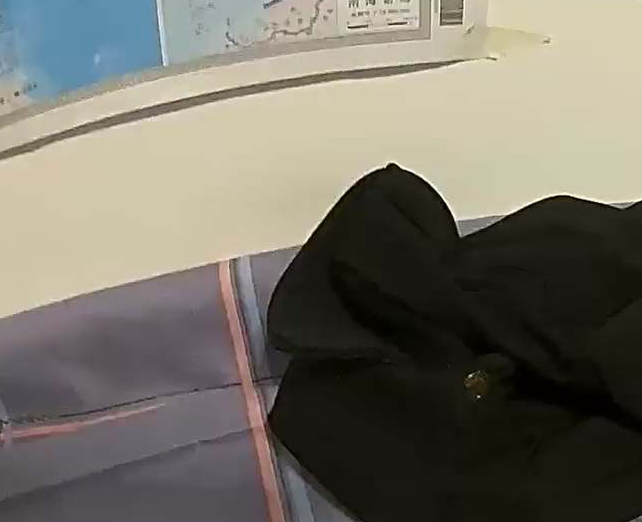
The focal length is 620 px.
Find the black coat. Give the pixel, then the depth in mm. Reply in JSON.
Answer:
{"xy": [592, 367], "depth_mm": 126}

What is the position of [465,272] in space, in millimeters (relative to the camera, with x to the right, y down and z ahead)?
(34, 3, 143)

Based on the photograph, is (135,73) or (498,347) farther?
(135,73)

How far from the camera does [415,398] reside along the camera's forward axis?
0.128 m

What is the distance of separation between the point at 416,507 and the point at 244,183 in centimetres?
11.5

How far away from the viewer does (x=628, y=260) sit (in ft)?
0.477

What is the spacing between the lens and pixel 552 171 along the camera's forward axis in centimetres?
20.0

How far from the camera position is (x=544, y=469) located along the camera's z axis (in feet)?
0.401

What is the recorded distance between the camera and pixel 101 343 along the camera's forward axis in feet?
0.620

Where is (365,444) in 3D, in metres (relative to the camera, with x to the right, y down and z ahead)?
(0.009, 0.039, 0.130)

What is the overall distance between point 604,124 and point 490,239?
0.075m

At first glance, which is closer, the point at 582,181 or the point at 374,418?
the point at 374,418

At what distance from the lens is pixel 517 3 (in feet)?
0.566

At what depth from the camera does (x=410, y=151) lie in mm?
195

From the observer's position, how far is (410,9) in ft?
0.559

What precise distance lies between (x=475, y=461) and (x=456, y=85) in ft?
0.379

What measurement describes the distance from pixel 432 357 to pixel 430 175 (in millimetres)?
83
